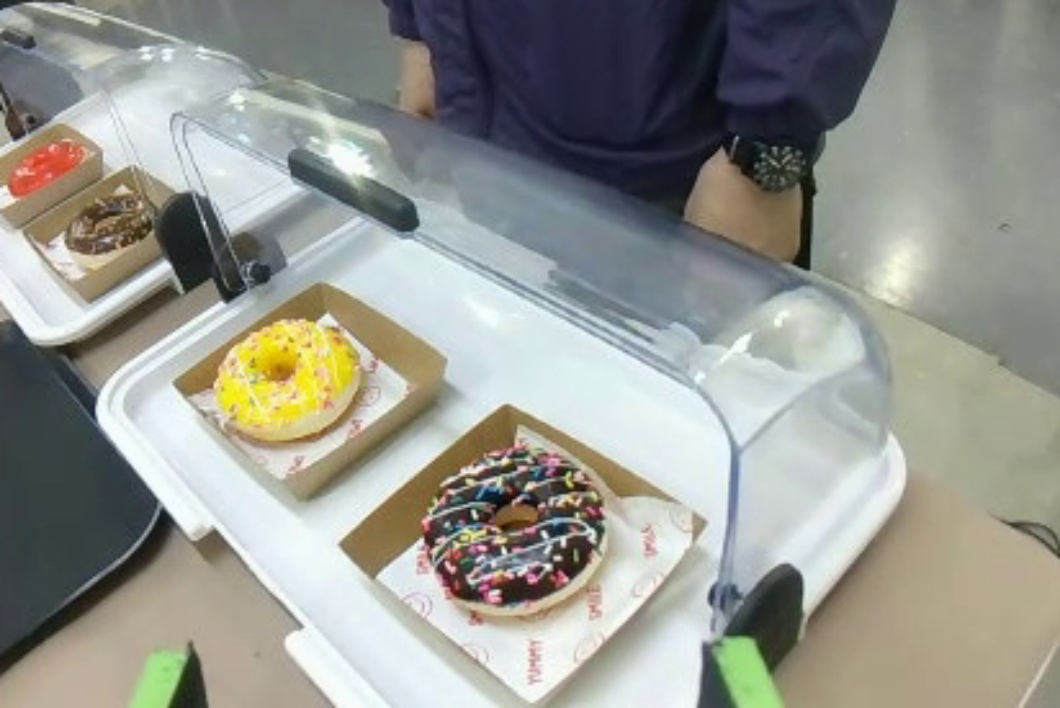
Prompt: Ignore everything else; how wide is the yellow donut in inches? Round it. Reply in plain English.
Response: The yellow donut is roughly 4 inches across.

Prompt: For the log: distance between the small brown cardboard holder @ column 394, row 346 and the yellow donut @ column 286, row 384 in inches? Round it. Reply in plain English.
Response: The small brown cardboard holder @ column 394, row 346 and the yellow donut @ column 286, row 384 sit about 3 inches from each other.

